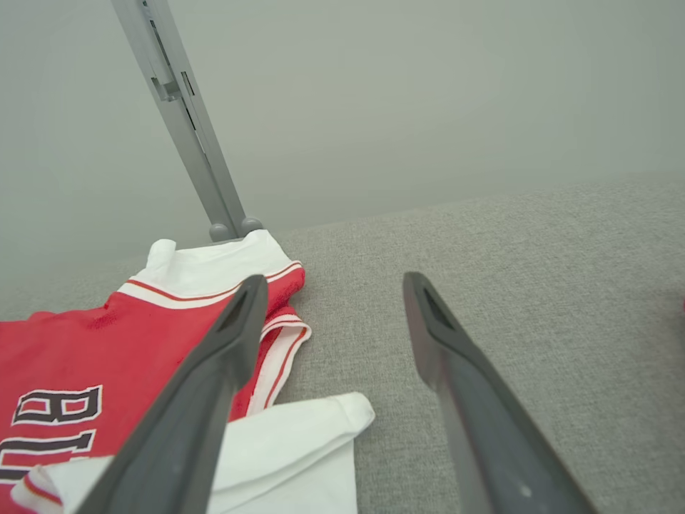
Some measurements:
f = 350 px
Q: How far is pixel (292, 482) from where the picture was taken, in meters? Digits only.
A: 0.155
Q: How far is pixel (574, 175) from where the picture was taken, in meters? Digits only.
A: 0.626
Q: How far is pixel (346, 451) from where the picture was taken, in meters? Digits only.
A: 0.164
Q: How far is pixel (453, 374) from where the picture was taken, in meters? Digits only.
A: 0.075
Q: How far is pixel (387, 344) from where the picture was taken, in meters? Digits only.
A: 0.210
